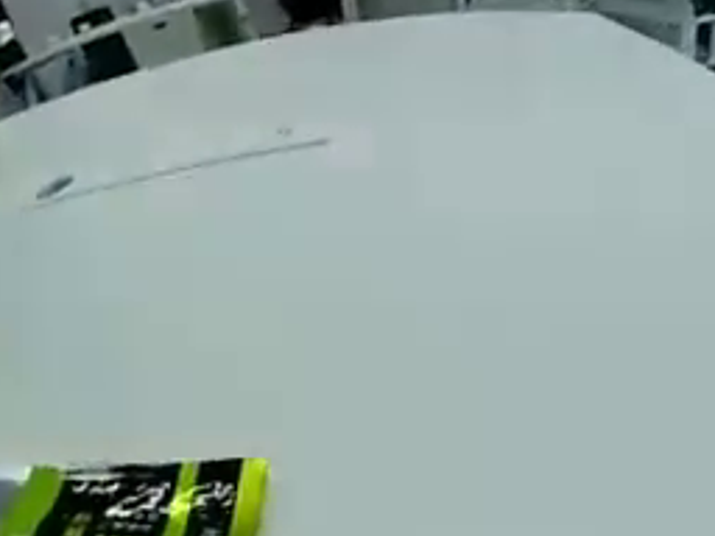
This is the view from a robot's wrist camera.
From the camera's point of view, is the spot at (381, 450) or the spot at (311, 124) farther away?
a: the spot at (381, 450)
b: the spot at (311, 124)
b
What distance is the spot at (199, 311) from the camera at?
a: 159 mm
b: 261 mm
c: 428 mm
b
I need to know which of the spot at (188, 46) and the spot at (590, 434) is farther from the camera.
a: the spot at (188, 46)
b: the spot at (590, 434)
a
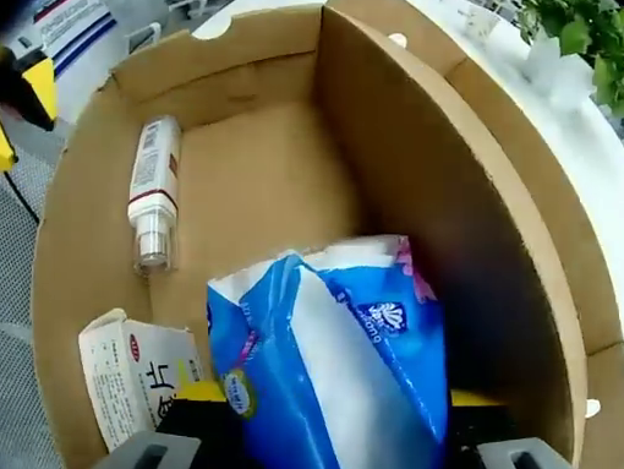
From the camera's point of view, is the spot at (180, 172) or the blue soft pack at pixel (332, 376) farther away?
a: the blue soft pack at pixel (332, 376)
b: the spot at (180, 172)
b
What distance is the spot at (403, 123) from the camera at?
a: 299 mm
b: 522 mm
c: 98 mm
d: 172 mm
c
I need to know which of the spot at (301, 132) and the spot at (248, 446) is farther from the camera.
a: the spot at (248, 446)
b: the spot at (301, 132)
b
